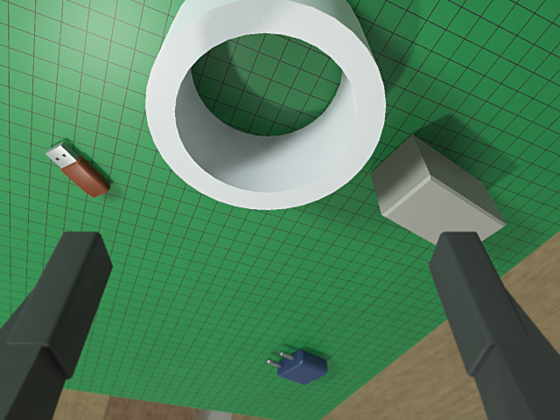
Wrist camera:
farther item, the plug at pixel [79, 170] vs the surface at [302, 222]: The surface at [302, 222]
camera range to the block at pixel [432, 193]: 0.219 m
the charger at pixel [300, 367] distance from viewpoint: 0.397 m
the surface at [87, 122] distance to camera: 0.231 m
the surface at [18, 177] vs the surface at [184, 262] closest: The surface at [18, 177]
deeper of the surface at [194, 309] and the surface at [100, 7]: The surface at [194, 309]
the surface at [229, 55] distance to camera: 0.206 m
